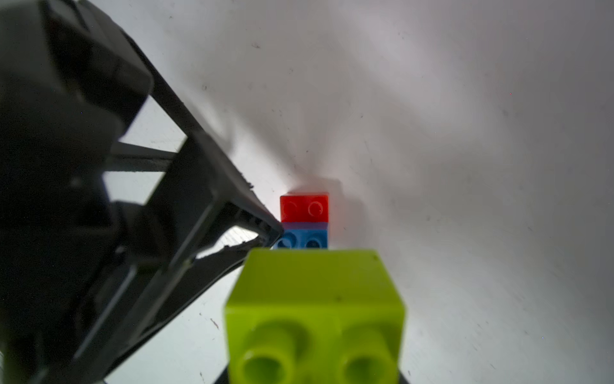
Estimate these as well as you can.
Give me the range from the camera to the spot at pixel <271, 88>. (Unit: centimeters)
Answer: 15.0 cm
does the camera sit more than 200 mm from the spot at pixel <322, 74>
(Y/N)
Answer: N
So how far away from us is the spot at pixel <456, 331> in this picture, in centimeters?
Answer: 15.1 cm
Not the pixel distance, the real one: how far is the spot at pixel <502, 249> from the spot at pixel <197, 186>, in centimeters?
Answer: 18.3 cm
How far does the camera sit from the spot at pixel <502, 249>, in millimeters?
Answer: 143 mm
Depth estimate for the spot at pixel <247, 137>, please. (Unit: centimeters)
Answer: 15.5 cm
